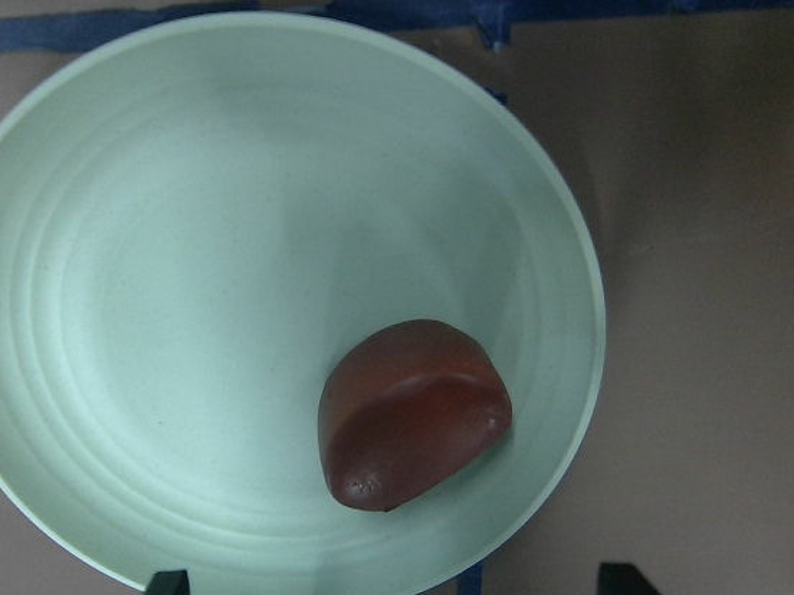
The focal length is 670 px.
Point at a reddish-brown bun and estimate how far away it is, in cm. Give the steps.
Position in the image: (414, 416)
Edges: (321, 462), (488, 357)
Size in pixels = sqrt((488 - 321)**2 + (462 - 357)**2) = 197 px
Actual size ~ 6.0 cm
Depth = focal length * actual size / size in pixels = 670 * 6.0 / 197 = 20.4 cm
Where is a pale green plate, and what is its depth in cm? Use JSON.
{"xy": [91, 289], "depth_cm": 21.4}
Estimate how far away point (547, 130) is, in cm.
19.6
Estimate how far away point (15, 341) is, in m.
0.215
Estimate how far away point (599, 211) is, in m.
0.206
